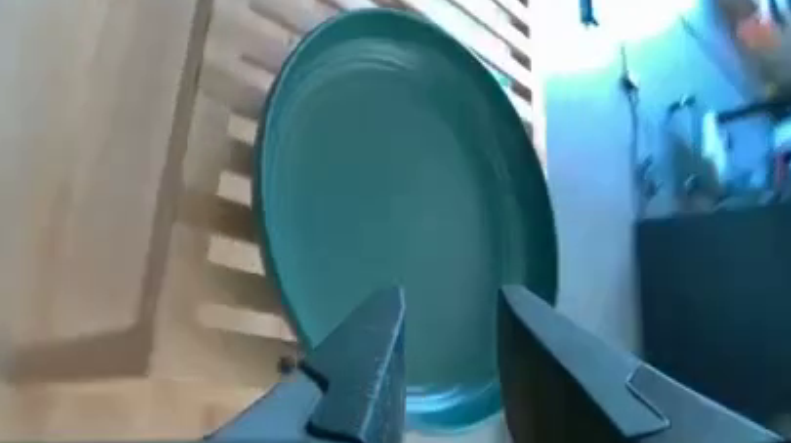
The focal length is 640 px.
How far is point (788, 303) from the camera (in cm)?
239.4
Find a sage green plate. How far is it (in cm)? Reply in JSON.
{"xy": [401, 184], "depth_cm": 31.5}
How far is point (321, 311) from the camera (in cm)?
26.0
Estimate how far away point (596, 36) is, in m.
3.111
